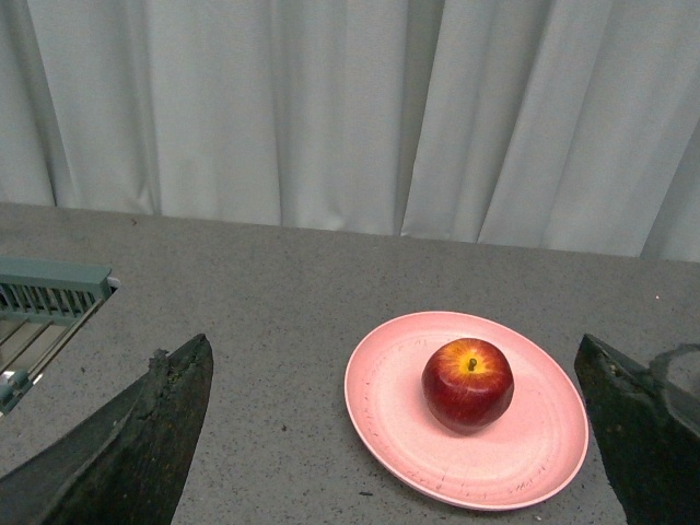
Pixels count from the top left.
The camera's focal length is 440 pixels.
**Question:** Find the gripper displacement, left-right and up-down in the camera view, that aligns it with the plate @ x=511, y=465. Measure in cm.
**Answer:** right 13.3 cm, down 27.3 cm

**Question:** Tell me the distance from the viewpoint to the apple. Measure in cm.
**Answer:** around 37.6 cm

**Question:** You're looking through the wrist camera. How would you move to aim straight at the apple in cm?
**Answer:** right 9.2 cm, down 20.1 cm

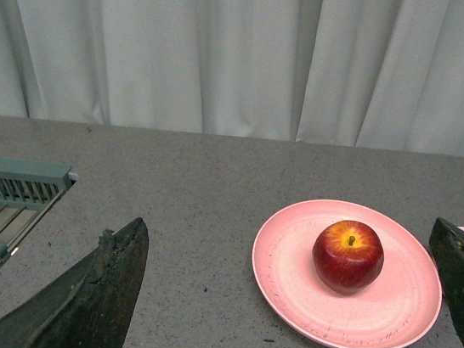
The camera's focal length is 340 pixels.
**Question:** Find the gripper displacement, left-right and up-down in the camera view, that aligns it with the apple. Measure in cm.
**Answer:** right 9.5 cm, down 20.2 cm

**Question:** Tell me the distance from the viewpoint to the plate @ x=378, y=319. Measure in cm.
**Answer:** around 38.2 cm

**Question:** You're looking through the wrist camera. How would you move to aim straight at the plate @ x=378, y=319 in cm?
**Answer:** right 13.1 cm, down 27.4 cm

